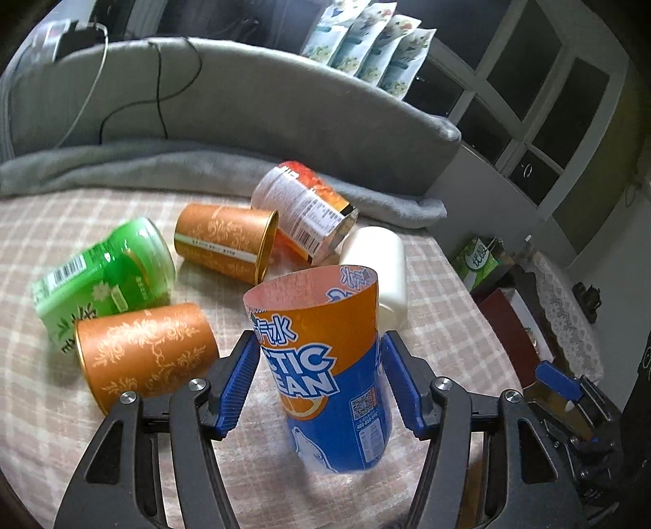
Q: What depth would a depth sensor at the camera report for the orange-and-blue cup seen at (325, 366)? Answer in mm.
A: 94 mm.
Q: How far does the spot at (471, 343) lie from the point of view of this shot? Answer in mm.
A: 297 mm.
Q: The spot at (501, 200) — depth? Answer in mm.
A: 551 mm.
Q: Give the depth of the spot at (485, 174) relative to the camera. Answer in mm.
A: 464 mm.
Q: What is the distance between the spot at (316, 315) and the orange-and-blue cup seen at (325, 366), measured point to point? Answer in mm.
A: 22 mm.
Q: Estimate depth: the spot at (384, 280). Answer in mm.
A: 205 mm.
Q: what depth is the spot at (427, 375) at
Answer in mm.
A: 84 mm.
